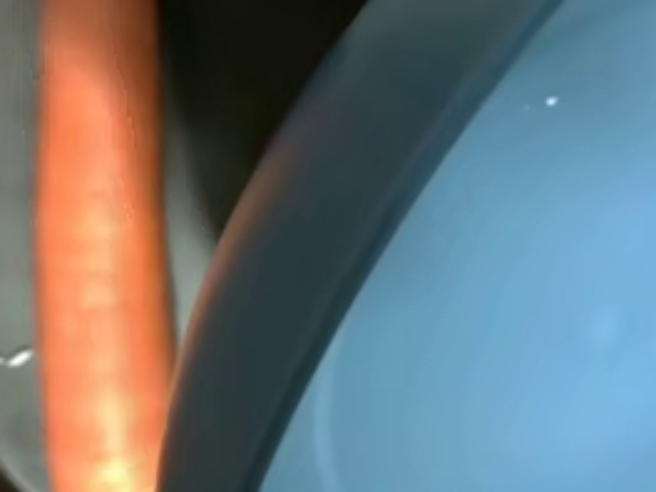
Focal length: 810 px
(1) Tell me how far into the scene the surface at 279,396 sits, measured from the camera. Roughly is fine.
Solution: 7 centimeters.
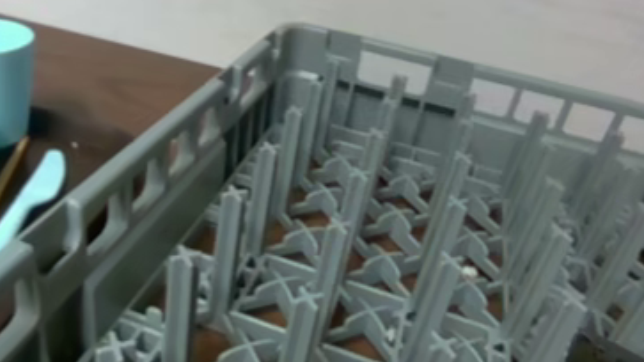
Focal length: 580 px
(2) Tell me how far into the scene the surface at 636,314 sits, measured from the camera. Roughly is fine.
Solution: 31 centimeters.
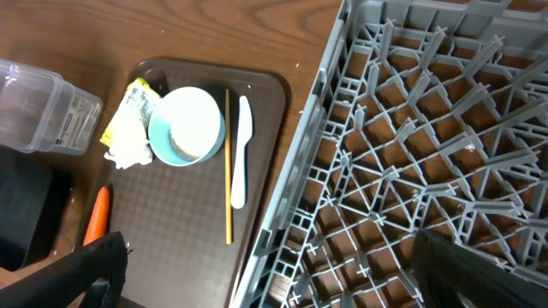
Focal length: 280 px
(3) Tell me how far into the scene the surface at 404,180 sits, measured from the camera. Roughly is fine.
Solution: 35 centimeters.
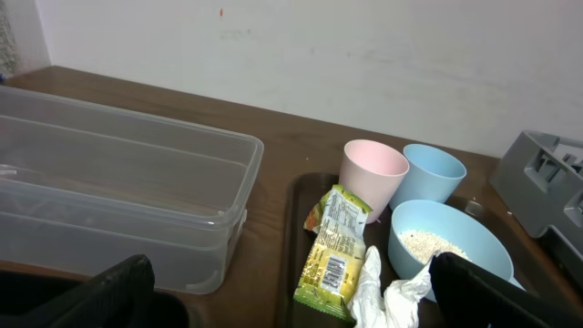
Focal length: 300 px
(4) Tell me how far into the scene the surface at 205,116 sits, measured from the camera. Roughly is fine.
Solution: 54 centimeters.
